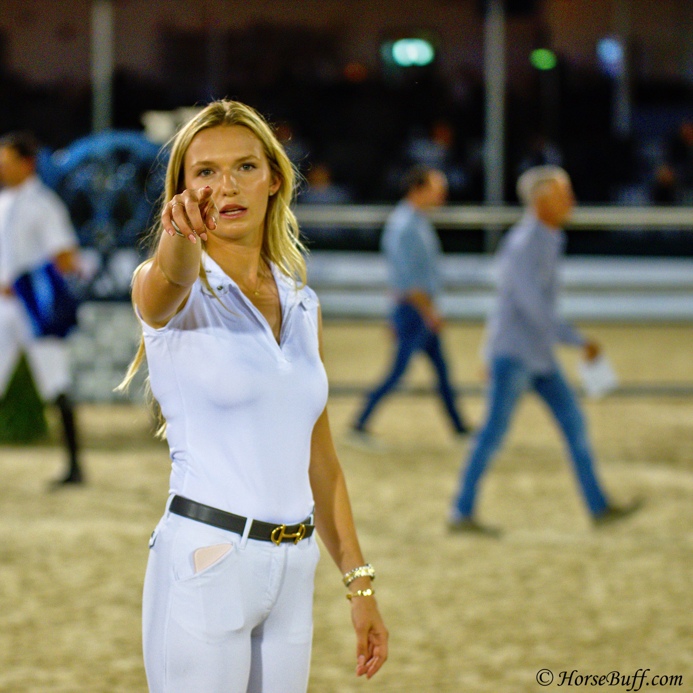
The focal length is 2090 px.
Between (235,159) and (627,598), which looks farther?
(627,598)

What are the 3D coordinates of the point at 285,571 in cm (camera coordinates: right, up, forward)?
(-11, -39, 362)

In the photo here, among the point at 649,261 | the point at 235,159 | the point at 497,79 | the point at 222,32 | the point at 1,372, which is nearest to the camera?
the point at 235,159

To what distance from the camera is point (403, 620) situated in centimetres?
845

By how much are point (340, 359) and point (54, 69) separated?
67.1 feet

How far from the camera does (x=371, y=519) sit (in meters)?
11.6

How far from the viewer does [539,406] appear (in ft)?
63.3

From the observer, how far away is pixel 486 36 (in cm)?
4128

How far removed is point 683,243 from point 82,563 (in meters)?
28.0

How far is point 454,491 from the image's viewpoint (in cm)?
1289

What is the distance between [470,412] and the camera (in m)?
18.8

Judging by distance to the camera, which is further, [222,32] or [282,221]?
[222,32]

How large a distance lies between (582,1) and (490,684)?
4202cm

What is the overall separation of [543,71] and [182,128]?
5416cm

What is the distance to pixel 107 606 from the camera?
8.65m

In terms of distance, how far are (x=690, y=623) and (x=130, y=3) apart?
20.5 meters

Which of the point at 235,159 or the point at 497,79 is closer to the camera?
the point at 235,159

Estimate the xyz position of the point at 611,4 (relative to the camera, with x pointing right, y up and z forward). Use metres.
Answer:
(6.07, 7.82, 47.72)

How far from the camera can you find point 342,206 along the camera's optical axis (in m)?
39.5

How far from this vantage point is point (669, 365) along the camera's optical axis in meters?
24.3

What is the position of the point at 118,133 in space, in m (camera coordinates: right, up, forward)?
(-1.92, 1.79, 17.53)

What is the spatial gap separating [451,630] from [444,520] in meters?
3.38

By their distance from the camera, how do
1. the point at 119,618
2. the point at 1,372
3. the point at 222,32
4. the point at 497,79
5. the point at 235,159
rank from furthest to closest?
1. the point at 222,32
2. the point at 497,79
3. the point at 1,372
4. the point at 119,618
5. the point at 235,159
